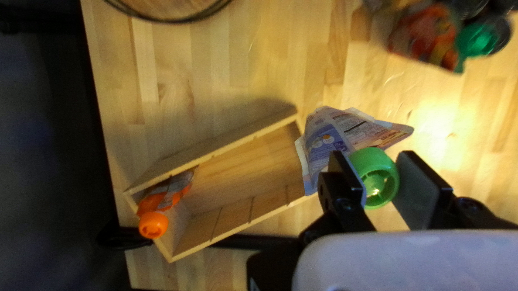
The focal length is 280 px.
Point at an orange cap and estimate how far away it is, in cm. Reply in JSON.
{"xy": [153, 222], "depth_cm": 32.3}
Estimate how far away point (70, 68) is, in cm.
59.5
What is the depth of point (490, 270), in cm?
6.9
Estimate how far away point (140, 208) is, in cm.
36.2
